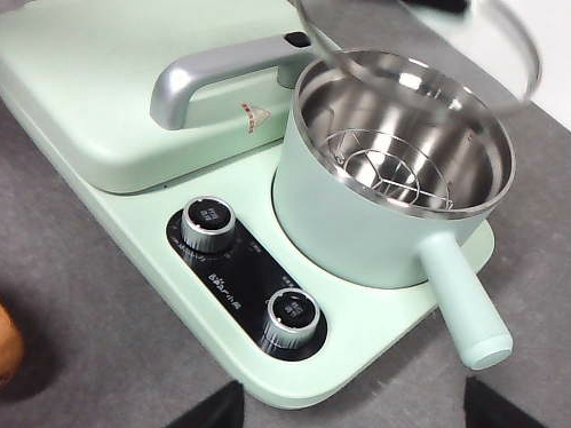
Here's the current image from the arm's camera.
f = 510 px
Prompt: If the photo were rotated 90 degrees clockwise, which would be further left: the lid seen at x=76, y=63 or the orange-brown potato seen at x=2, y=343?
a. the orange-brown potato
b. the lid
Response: a. the orange-brown potato

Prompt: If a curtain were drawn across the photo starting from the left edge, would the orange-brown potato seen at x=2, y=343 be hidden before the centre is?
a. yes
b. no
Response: a. yes

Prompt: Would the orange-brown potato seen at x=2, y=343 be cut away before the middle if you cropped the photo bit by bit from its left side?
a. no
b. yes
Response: b. yes

